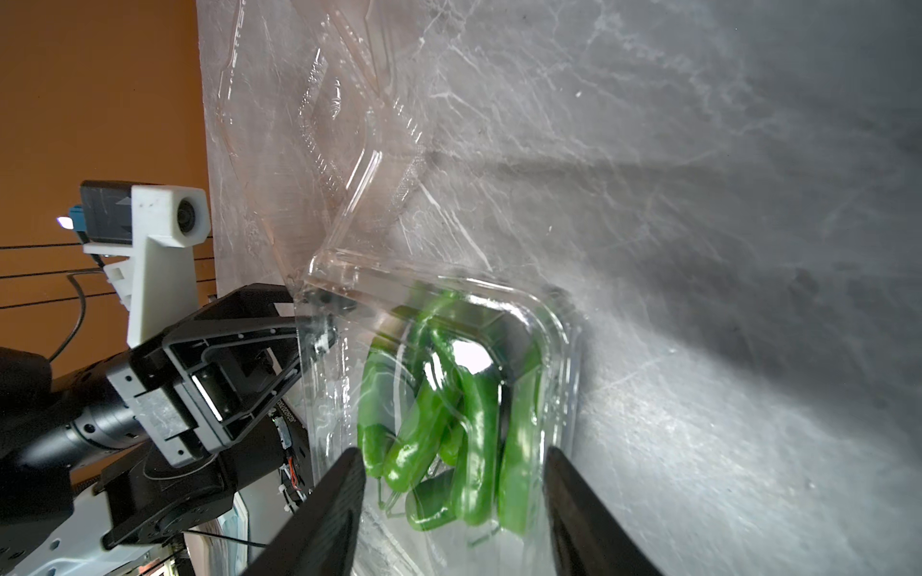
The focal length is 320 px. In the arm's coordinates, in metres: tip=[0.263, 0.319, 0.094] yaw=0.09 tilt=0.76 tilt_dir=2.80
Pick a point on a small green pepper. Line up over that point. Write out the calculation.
Small green pepper: at (520, 454)
Spot straight below the gripper: (561, 376)
Offset right in the picture ≈ -0.003 m
Offset up in the picture ≈ -0.024 m
Picture right, in the arm's axes = (cos(yaw), sin(yaw)) = (cos(0.09), sin(0.09)) = (0.996, 0.090)
Picture up, in the arm's axes = (-sin(yaw), cos(yaw)) = (-0.090, 0.996)
Move = offset right · picture right + offset up · picture up = -0.003 · (0.996, 0.090) + (-0.024) · (-0.090, 0.996) = (-0.001, -0.024) m
Target = tip + move = (0.263, 0.319) + (-0.001, -0.024) = (0.262, 0.295) m
Distance to move = √((-0.001)² + (-0.024)²) = 0.024 m
Lined up before moving (within 0.02 m)? 0.024 ≥ 0.02, so no
